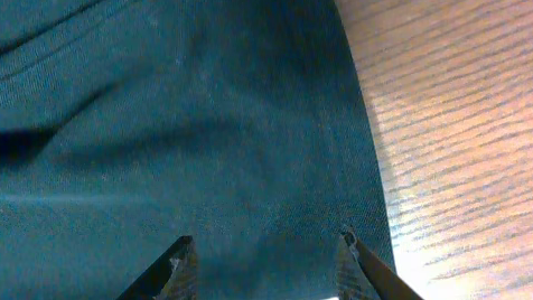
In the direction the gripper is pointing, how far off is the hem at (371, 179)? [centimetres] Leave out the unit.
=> 6.2
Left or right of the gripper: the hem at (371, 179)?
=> right
